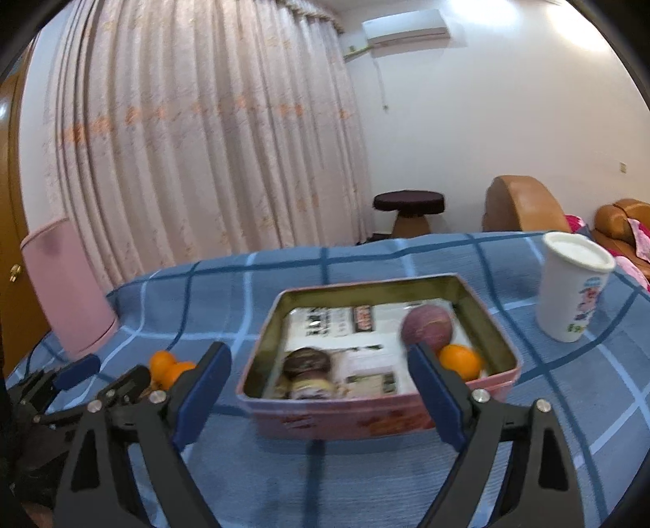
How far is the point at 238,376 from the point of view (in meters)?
0.223

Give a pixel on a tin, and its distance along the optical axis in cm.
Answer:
(498,329), 15.4 cm

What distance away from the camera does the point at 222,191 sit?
117.0cm

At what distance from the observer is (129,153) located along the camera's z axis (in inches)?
28.48

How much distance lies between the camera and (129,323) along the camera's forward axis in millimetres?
341

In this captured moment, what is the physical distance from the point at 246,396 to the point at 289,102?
1.768m

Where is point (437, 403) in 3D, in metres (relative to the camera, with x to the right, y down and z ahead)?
(0.044, 0.045, 0.075)

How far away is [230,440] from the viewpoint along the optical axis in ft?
0.515

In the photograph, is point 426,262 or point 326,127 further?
point 326,127

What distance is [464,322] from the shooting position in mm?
225

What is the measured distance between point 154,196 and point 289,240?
2.899 ft

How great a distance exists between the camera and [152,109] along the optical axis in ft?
2.456

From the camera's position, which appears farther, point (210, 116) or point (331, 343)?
point (210, 116)

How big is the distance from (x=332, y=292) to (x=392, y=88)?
246.0cm

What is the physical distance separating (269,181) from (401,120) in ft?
4.986

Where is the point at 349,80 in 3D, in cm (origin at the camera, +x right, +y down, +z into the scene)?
(31.3, -191.0, 183.5)

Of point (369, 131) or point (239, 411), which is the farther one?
point (369, 131)

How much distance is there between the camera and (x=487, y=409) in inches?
2.30
